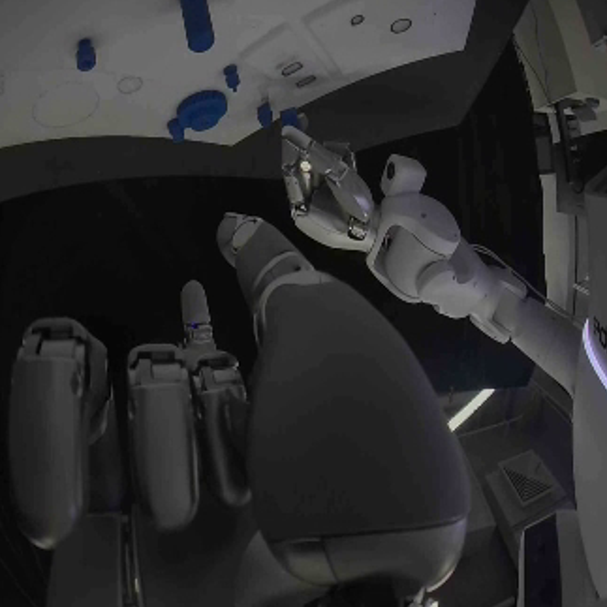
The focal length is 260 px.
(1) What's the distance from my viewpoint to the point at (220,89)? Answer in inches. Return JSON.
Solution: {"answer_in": 9.4}
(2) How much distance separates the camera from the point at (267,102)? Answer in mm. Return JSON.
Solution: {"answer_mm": 306}
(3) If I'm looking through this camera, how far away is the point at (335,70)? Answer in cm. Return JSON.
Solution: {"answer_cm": 26.1}
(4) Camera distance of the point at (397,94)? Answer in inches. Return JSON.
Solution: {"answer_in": 14.7}
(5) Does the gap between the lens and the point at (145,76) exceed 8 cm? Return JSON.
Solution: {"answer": true}
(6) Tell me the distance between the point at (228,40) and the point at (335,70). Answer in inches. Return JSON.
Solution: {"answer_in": 5.6}
